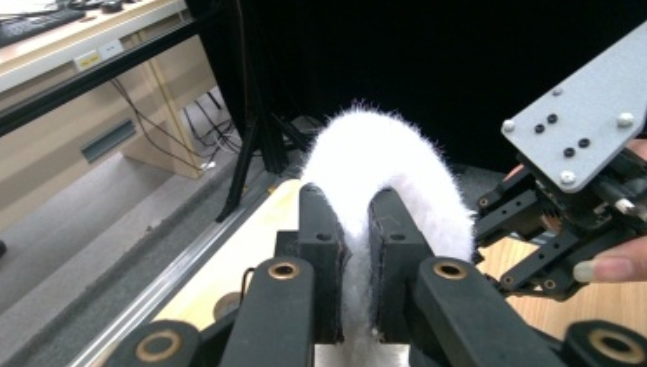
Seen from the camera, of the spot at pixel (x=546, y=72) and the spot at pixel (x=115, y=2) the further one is the spot at pixel (x=115, y=2).
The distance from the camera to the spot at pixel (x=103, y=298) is 1.2 m.
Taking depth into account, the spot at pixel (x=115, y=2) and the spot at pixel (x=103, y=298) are 1.1 m apart.
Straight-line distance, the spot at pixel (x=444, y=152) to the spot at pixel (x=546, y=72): 0.4 m.
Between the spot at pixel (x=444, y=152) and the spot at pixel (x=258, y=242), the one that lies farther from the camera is the spot at pixel (x=444, y=152).
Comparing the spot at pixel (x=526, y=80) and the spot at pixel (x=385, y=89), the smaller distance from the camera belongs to the spot at pixel (x=526, y=80).
